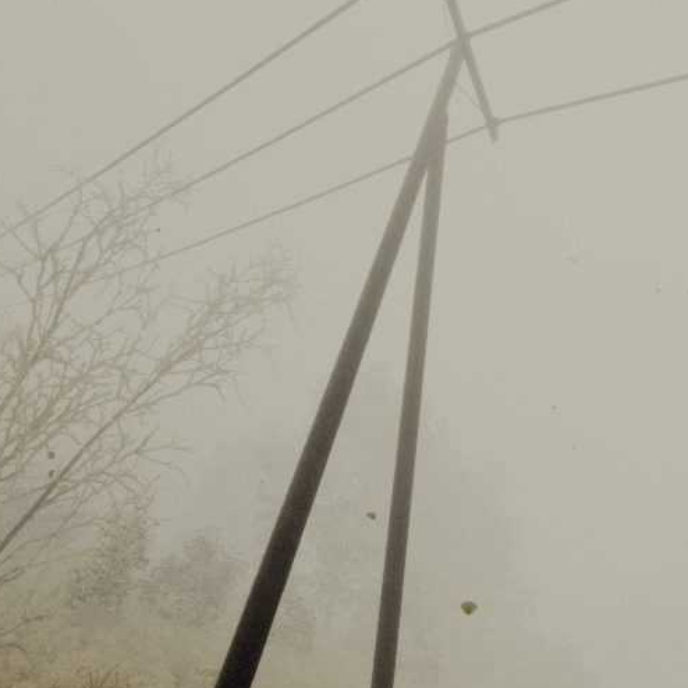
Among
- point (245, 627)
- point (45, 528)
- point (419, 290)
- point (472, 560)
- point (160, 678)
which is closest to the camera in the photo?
point (245, 627)

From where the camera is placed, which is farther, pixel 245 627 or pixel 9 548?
pixel 9 548

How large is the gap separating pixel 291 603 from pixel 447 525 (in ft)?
45.2

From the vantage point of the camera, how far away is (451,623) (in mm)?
30779

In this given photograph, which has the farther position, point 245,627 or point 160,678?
point 160,678

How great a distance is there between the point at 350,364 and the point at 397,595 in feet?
9.40

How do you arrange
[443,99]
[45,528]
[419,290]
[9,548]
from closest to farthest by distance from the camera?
[419,290] → [443,99] → [9,548] → [45,528]

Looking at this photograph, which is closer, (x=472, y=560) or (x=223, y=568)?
(x=223, y=568)

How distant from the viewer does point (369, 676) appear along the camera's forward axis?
19.8m

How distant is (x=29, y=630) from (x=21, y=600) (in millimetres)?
2638

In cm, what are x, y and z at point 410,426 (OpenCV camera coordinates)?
(81, 106, 552)

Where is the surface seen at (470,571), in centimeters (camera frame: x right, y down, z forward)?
(850, 1557, 2955)

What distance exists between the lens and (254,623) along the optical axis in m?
3.32

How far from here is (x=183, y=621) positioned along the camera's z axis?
17.2 m

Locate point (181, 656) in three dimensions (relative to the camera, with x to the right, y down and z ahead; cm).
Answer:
(-557, 1076, 1405)

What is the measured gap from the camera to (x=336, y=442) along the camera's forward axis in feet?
99.1

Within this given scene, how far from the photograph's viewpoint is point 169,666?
12.2m

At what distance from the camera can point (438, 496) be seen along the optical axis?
29.8 metres

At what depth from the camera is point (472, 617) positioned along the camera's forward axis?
33.4 m

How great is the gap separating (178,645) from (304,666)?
663 cm

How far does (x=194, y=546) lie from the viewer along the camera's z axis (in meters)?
19.1
